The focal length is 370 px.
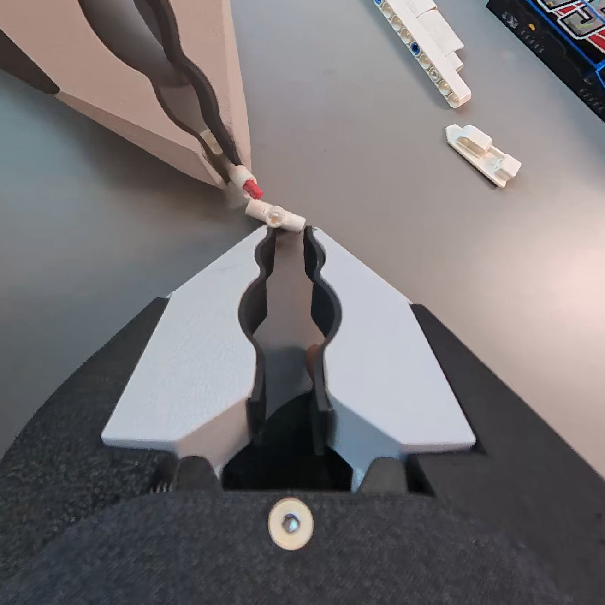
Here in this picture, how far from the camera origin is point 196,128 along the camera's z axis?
0.156 meters

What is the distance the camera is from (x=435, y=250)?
17.1 centimetres

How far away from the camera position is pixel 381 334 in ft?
0.285

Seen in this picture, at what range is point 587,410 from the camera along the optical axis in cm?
17.8

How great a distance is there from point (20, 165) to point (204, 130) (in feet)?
0.248

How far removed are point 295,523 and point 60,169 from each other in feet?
0.523

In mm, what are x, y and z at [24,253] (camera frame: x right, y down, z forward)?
(-110, -20, 143)

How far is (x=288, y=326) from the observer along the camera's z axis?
0.520 feet

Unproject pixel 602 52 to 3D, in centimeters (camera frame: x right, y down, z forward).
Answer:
(14.9, -12.5, 17.5)

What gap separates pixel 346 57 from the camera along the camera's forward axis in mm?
169

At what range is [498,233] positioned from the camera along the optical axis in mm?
177

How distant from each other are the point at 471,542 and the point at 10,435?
15.6cm

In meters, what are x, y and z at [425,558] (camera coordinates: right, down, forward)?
(0.015, 0.031, 0.051)

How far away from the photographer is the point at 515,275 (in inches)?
6.95

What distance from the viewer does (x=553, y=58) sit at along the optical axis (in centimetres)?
18.3
